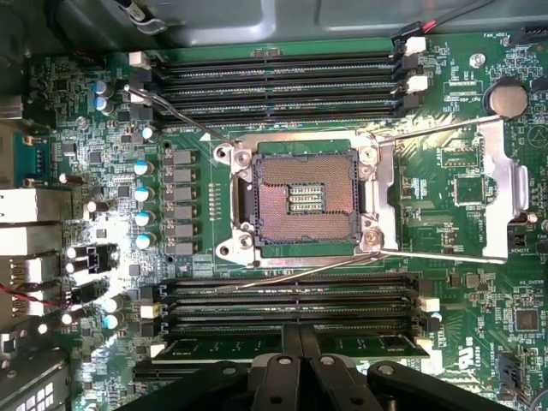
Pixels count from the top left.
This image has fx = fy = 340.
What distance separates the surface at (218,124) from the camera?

roughly 7.6 in

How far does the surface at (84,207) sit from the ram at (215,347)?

roughly 4.3 in

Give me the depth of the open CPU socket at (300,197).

roughly 7.5 in

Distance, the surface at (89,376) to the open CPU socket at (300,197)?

roughly 6.4 in

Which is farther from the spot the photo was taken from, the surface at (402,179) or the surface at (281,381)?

the surface at (402,179)

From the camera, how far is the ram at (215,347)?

roughly 7.0 in

